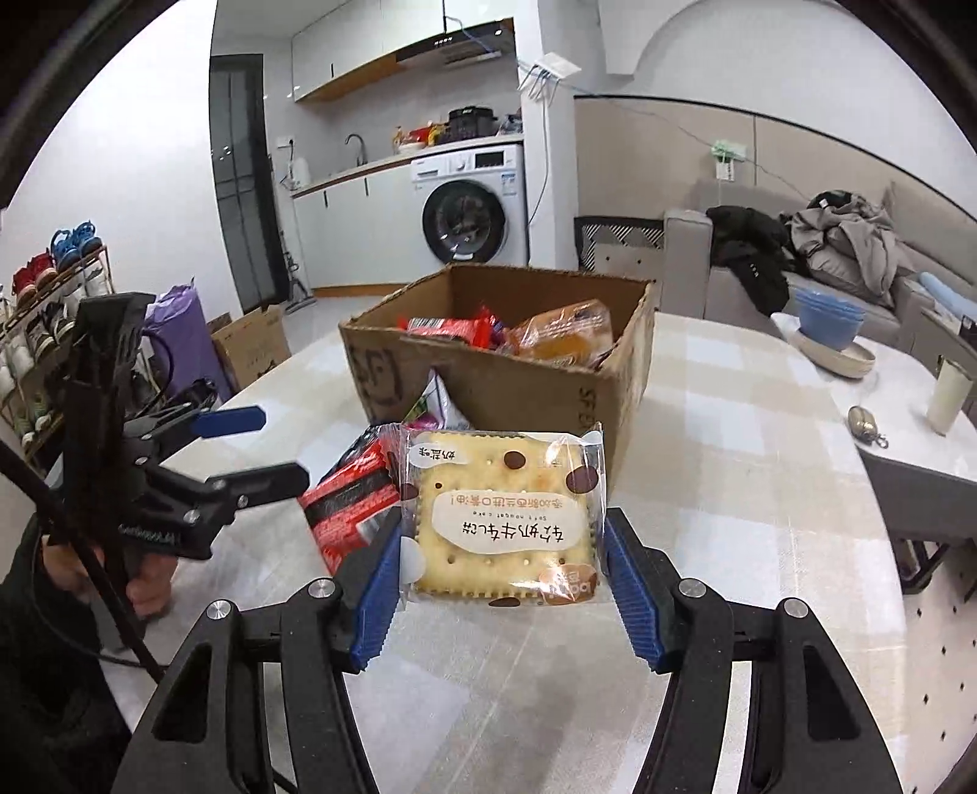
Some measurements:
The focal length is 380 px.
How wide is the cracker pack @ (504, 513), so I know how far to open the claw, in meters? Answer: 0.06 metres
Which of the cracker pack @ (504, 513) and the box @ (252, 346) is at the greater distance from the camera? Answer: the box
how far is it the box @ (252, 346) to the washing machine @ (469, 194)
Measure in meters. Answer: 1.39 metres
